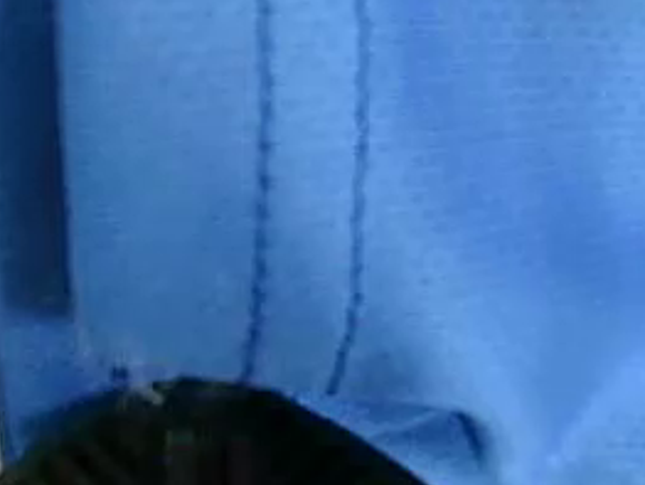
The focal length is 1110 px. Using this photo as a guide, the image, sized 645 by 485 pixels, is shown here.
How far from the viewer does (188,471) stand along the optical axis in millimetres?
117

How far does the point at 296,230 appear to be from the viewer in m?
0.10

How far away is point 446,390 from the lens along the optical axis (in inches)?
4.77

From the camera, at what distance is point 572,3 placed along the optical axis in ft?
0.36

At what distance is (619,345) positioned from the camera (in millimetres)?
127

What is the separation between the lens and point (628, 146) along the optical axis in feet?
0.38
